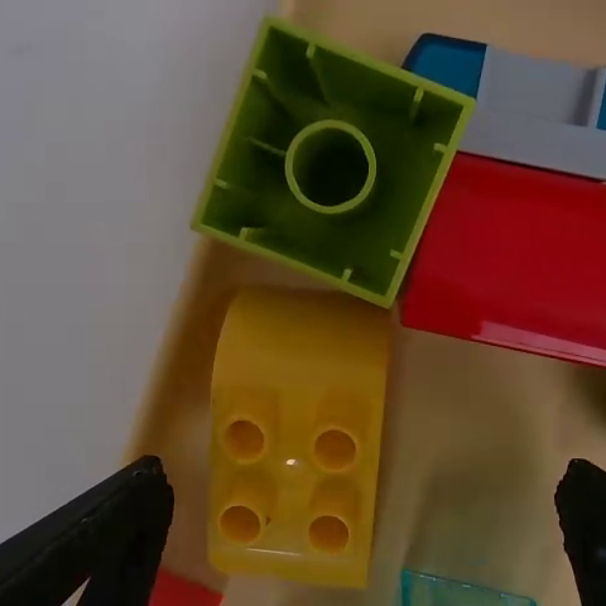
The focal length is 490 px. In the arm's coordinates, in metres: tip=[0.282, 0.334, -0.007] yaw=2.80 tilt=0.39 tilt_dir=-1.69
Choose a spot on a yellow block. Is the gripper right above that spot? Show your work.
Yellow block: pixel (298, 436)
Where the gripper would land: (361, 486)
Gap right in the picture ~ -0.011 m
Gap up in the picture ~ 0.011 m
Picture right, in the arm's axes = (cos(yaw), sin(yaw)) = (cos(2.80), sin(2.80)) = (-0.942, 0.335)
Picture up, in the arm's axes = (-sin(yaw), cos(yaw)) = (-0.335, -0.942)
Move = gap right * picture right + gap up * picture up = -0.011 * (-0.942, 0.335) + 0.011 * (-0.335, -0.942) = (0.007, -0.014) m
Target = tip + move = (0.282, 0.334) + (0.007, -0.014) = (0.289, 0.320) m
Distance to move = sqrt(0.007**2 + (-0.014)**2) = 0.016 m
Lined up (within 0.02 m)? 0.016 < 0.02, so yes
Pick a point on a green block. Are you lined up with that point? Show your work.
Green block: pixel (429, 164)
Where the gripper would land: (361, 486)
Gap right in the picture ~ 0.012 m
Gap up in the picture ~ 0.057 m
Picture right, in the arm's axes = (cos(yaw), sin(yaw)) = (cos(2.80), sin(2.80)) = (-0.942, 0.335)
Picture up, in the arm's axes = (-sin(yaw), cos(yaw)) = (-0.335, -0.942)
Move = gap right * picture right + gap up * picture up = 0.012 * (-0.942, 0.335) + 0.057 * (-0.335, -0.942) = (-0.030, -0.050) m
Target = tip + move = (0.282, 0.334) + (-0.030, -0.050) = (0.252, 0.284) m
Distance to move = sqrt((-0.030)**2 + (-0.050)**2) = 0.058 m
Lined up (within 0.02 m)? 0.058 >= 0.02, so no
